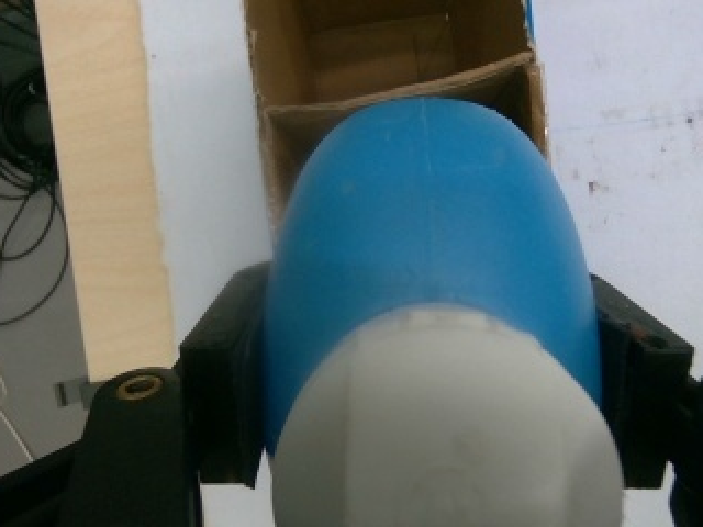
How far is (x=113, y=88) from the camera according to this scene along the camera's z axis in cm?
36.8

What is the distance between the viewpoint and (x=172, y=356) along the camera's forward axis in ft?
1.221

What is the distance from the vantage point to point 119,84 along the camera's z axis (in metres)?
0.367

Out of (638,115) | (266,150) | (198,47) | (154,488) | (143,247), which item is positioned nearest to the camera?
(154,488)

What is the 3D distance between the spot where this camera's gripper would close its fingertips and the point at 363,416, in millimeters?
65

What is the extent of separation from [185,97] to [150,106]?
0.028m

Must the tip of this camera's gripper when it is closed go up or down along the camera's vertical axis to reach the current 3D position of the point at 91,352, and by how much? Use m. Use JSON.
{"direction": "down", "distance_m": 0.063}

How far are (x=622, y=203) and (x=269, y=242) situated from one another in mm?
245

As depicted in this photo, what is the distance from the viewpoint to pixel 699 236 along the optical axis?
311 millimetres

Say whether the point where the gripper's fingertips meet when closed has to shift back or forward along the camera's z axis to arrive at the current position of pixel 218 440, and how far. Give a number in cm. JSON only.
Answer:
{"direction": "back", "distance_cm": 4.3}

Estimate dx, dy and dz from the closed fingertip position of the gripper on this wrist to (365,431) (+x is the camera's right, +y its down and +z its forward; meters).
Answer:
(-0.011, 0.010, -0.064)

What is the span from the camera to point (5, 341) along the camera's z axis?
3.665ft

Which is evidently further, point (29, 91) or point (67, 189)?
point (29, 91)

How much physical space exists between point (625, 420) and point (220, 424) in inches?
2.34

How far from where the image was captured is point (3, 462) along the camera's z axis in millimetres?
1142

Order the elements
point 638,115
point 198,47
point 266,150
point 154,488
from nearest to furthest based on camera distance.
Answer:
point 154,488, point 266,150, point 638,115, point 198,47

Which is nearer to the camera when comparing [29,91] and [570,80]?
[570,80]

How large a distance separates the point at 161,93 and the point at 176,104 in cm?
1.4

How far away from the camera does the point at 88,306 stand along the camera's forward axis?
1.251ft

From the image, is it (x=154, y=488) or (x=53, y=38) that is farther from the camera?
(x=53, y=38)

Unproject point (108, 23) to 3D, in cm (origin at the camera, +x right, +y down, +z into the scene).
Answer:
(-18.5, -18.3, 36.6)

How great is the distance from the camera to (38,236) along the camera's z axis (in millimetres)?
1092

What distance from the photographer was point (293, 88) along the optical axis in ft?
0.778

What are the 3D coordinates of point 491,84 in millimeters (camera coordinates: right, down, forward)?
(50, -65, 170)

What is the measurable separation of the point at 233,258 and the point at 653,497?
340 mm

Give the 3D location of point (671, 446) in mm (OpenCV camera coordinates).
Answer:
(47, 27, 69)

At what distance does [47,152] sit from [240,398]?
3.916 feet
